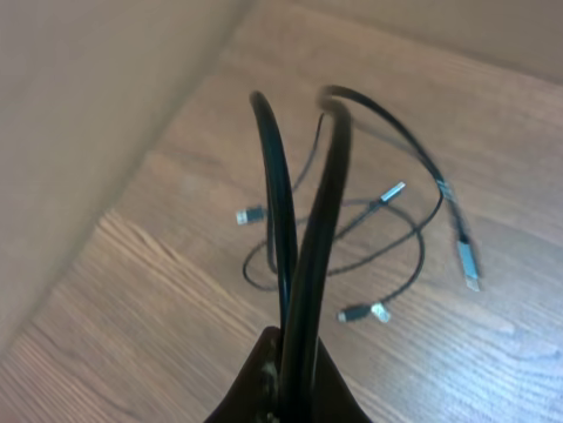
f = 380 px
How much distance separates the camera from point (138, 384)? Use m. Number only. 0.422
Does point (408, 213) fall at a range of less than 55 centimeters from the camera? Yep.
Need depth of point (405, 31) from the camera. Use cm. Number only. 46.3
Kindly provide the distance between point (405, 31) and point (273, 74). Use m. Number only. 0.174
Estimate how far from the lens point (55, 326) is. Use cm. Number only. 47.4
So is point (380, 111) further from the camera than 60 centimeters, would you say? Nope.
